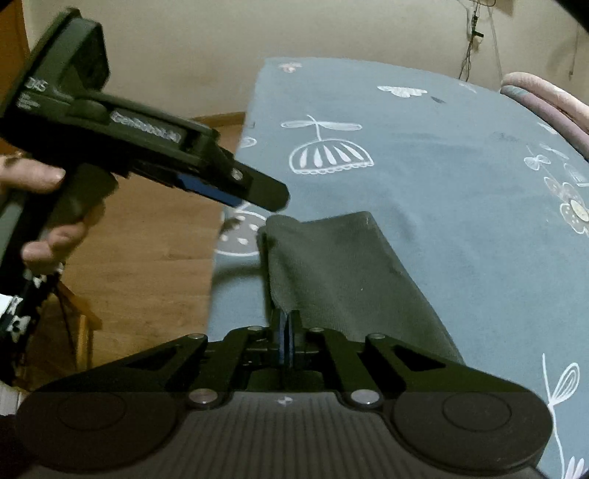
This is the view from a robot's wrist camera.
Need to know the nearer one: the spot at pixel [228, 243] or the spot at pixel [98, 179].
the spot at pixel [98, 179]

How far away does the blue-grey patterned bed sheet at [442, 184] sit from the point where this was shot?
28.2 centimeters

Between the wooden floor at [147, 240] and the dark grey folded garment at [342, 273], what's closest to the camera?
the dark grey folded garment

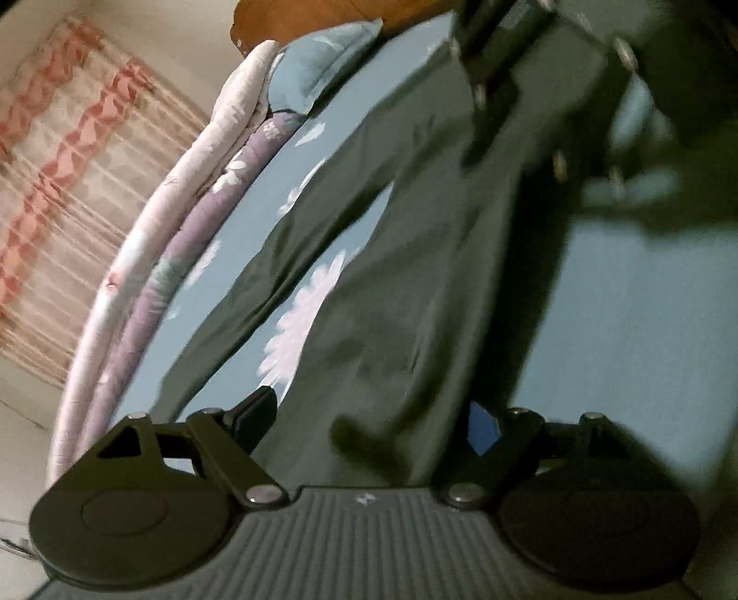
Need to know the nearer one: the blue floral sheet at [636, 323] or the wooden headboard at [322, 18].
the blue floral sheet

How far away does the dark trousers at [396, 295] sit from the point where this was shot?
21.4 centimeters

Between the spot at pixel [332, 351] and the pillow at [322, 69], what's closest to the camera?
the spot at pixel [332, 351]

